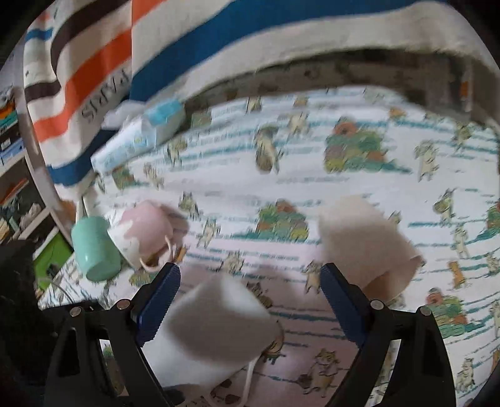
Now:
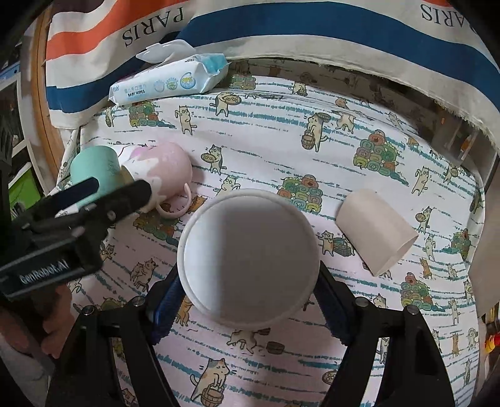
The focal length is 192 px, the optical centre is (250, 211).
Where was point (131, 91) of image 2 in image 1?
[105, 161]
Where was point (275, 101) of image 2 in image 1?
[216, 133]
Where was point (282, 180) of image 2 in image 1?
[257, 212]
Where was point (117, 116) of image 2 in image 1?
[105, 183]
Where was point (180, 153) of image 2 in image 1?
[151, 210]
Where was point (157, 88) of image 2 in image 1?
[121, 153]
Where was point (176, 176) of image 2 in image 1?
[153, 233]
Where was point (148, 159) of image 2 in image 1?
[124, 222]
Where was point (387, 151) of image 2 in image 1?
[365, 140]
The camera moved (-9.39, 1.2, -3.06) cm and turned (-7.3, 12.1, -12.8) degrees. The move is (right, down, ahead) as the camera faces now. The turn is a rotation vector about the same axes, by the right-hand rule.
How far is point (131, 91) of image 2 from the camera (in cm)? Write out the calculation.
Match in image 1: (105, 161)
Lens distortion: too large to triangulate
Depth ≈ 23.2 cm
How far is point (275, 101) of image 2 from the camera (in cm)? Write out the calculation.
Match in image 1: (216, 133)
Lens distortion: too large to triangulate
Depth ≈ 22.6 cm
